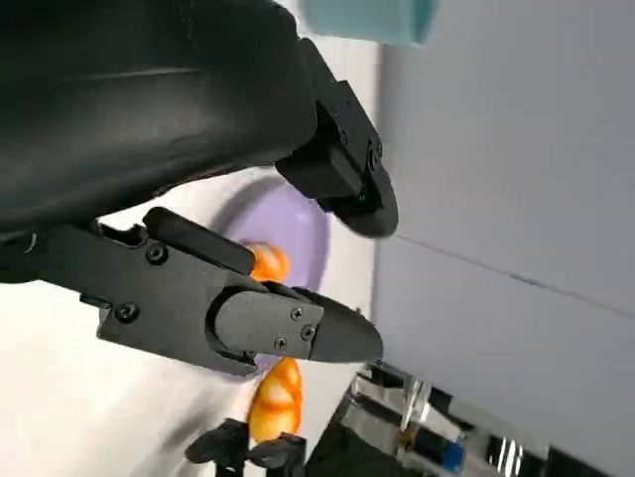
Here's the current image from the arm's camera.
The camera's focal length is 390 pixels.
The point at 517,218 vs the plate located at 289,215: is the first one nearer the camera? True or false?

False.

